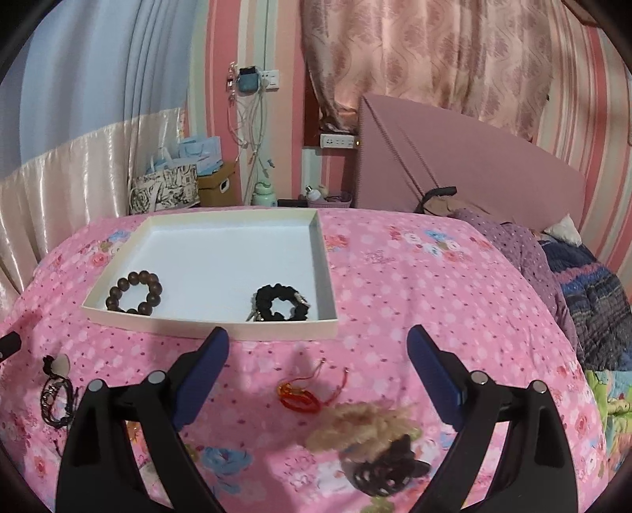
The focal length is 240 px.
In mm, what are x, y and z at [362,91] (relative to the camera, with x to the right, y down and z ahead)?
(195, -715, 846)

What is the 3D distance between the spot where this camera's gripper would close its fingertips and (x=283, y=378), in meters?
0.113

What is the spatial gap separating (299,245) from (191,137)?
36.90 inches

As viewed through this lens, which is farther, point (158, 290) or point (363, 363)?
point (158, 290)

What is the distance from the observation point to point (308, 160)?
1033 mm

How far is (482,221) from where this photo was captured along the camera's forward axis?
0.758m

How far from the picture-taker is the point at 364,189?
0.968m

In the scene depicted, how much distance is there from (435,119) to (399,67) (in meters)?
0.286

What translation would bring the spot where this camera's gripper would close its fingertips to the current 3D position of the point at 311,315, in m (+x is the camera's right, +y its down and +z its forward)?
(-0.006, 0.028, 0.142)

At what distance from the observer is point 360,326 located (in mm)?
262

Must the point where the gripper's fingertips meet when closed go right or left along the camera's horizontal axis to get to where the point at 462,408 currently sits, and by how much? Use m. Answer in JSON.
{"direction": "right", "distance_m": 0.047}

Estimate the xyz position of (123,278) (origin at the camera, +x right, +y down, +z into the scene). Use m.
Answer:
(-0.279, 0.027, 0.270)

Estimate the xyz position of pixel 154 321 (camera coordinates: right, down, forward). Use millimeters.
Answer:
(-173, 66, 211)

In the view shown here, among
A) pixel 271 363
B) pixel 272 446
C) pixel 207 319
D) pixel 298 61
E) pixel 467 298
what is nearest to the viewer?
pixel 272 446

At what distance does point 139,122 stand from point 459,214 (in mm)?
1217

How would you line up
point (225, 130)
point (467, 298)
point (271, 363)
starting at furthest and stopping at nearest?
point (225, 130) → point (467, 298) → point (271, 363)

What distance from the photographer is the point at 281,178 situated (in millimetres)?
1071

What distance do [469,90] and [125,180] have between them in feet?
4.706

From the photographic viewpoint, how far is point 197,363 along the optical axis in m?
0.078

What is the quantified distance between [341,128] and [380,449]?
3.570 ft

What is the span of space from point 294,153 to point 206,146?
0.396m

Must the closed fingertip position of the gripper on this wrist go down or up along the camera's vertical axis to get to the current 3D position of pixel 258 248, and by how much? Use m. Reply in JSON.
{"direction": "up", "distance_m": 0.054}

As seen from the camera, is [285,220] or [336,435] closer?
[336,435]

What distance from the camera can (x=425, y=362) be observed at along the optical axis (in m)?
0.089

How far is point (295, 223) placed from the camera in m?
0.423

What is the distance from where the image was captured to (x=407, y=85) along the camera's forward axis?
2.661 ft
